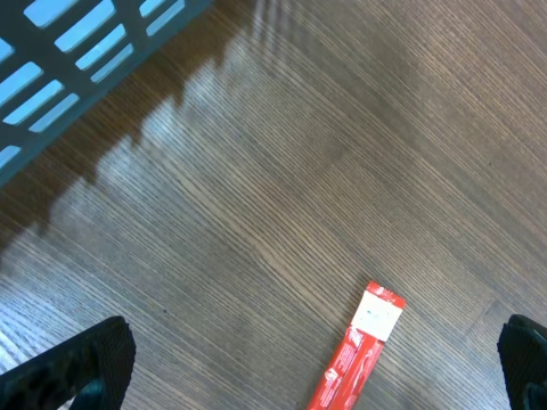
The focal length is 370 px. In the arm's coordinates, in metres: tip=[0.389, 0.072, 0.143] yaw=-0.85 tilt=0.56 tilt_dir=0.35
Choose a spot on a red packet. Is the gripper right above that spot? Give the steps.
Red packet: pixel (380, 309)
Where the gripper would land: (265, 270)
Offset right in the image ~ 0.079 m
Offset up in the image ~ -0.027 m
Image right, in the arm's axes = (cos(yaw), sin(yaw)) = (cos(-0.85), sin(-0.85)) = (0.660, -0.751)
Image up, in the arm's axes = (-sin(yaw), cos(yaw)) = (0.751, 0.660)
Move = offset right * image right + offset up * image up = 0.079 * (0.660, -0.751) + (-0.027) * (0.751, 0.660) = (0.032, -0.077) m
Target = tip + move = (0.389, 0.072) + (0.032, -0.077) = (0.421, -0.005) m
Distance to move = sqrt(0.032**2 + (-0.077)**2) = 0.083 m
Lined up (within 0.02 m)? 0.083 >= 0.02, so no
